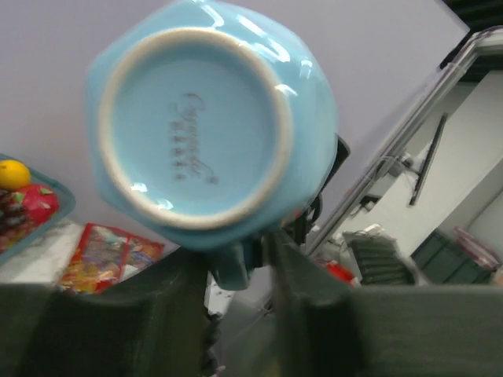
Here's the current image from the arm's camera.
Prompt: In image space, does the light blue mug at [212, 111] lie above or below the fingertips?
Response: above

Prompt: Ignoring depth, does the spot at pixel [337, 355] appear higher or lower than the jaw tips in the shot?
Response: lower

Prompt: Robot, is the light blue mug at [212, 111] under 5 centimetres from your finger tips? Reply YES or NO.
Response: NO

